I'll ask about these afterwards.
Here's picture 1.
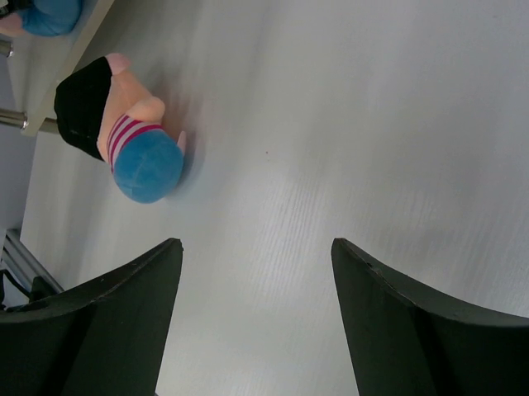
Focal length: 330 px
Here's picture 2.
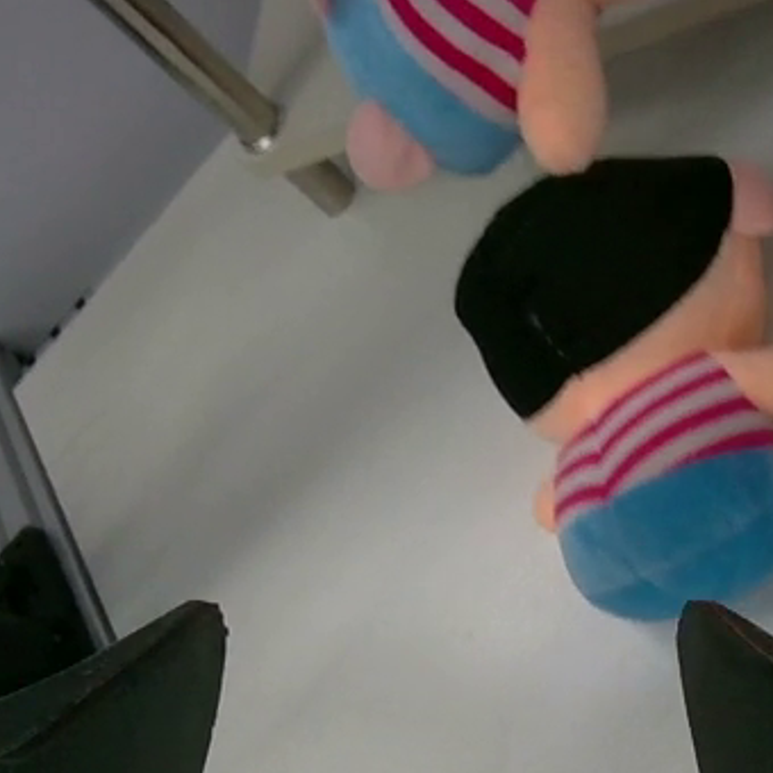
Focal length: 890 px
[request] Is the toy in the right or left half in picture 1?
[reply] left
